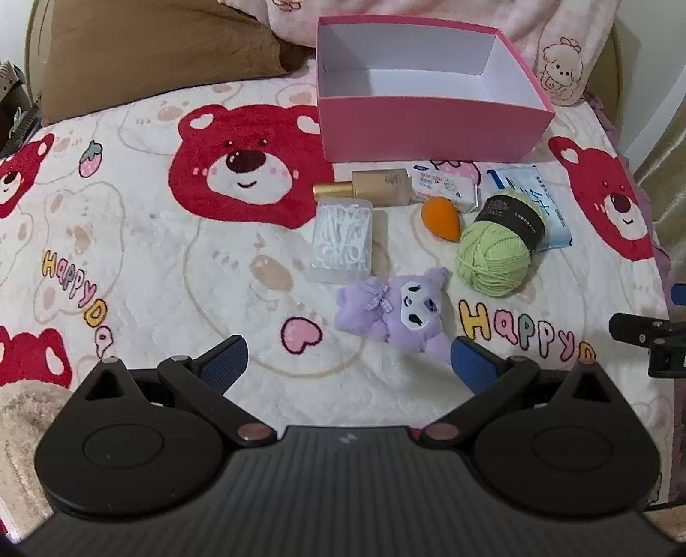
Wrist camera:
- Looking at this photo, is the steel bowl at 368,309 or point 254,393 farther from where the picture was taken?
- There isn't a steel bowl in this view.
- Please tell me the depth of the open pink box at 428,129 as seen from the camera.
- 33.0 centimeters
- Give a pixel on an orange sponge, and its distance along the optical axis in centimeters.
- 442,218, 33.0 centimeters
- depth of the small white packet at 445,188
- 35.3 centimeters
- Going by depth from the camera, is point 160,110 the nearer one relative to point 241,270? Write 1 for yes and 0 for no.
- 0
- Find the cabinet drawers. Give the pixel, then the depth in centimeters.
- I can't see the cabinet drawers here.
